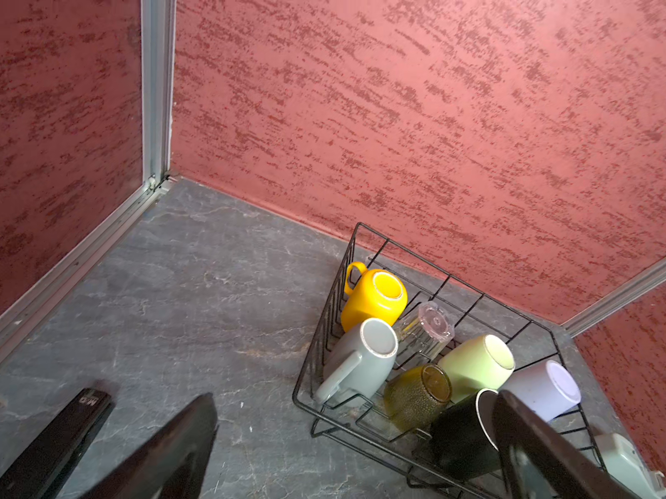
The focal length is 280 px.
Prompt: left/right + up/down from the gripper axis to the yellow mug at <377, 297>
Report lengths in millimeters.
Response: right by 34, then down by 156

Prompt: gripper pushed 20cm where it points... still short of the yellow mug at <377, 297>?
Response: yes

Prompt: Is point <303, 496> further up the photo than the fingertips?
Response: no

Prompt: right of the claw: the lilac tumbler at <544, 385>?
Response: yes

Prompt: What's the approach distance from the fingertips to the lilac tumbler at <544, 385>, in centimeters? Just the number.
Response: 22.0

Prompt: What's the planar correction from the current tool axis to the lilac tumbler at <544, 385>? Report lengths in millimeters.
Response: right by 282, then down by 270

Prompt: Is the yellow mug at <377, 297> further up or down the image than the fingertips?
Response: up

